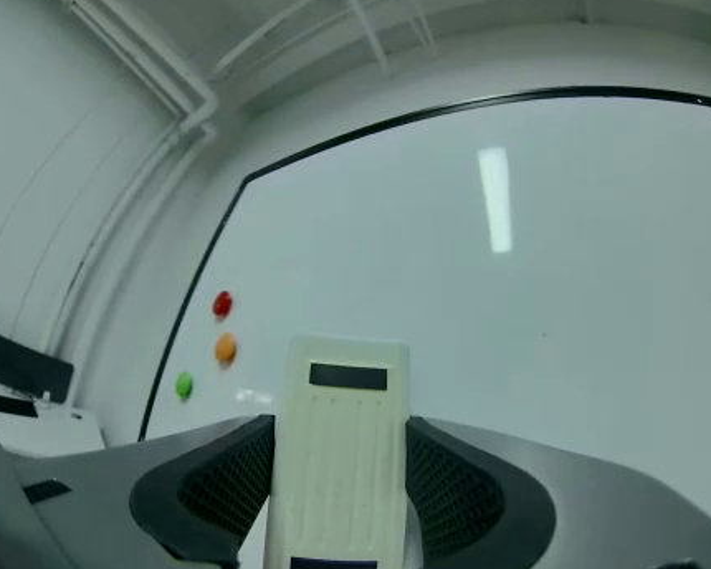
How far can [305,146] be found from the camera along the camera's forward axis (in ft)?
3.756

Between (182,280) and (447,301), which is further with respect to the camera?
(182,280)

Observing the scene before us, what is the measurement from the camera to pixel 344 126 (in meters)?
1.080

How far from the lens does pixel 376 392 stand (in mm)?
95

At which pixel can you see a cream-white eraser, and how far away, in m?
(341, 470), 0.079 m

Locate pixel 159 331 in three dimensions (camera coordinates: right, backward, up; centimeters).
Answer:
(-93.1, -98.6, -21.8)

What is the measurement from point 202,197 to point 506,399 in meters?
1.987

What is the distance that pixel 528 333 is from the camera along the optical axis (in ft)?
0.384

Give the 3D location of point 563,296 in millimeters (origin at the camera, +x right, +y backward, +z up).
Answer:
(114, -115, -6)

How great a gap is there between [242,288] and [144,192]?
1.672 meters

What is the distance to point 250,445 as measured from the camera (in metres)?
0.071

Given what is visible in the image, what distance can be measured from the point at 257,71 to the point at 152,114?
837 millimetres

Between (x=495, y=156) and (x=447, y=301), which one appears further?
(x=495, y=156)

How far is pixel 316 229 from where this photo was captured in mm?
241

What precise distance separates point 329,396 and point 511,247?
5.36 inches

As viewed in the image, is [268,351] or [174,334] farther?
[174,334]

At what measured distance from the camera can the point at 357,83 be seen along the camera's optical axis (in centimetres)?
133.7

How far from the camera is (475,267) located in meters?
0.148
